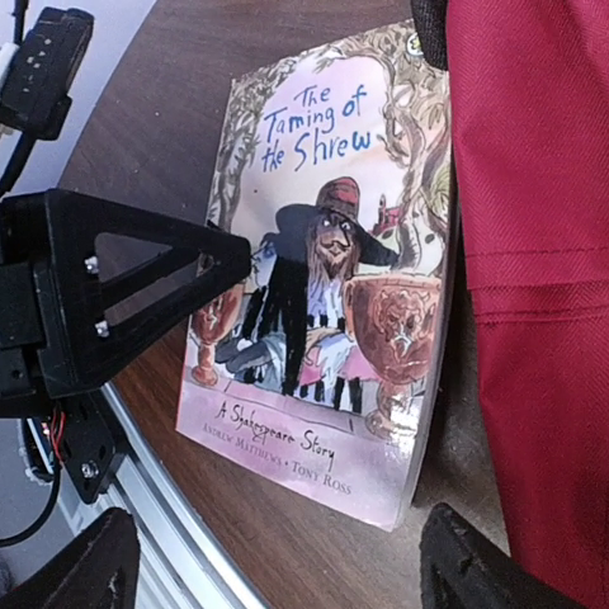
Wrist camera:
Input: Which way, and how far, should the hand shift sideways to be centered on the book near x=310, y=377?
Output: That's 1.3 cm to the right.
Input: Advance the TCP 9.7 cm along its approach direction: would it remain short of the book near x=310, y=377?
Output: no
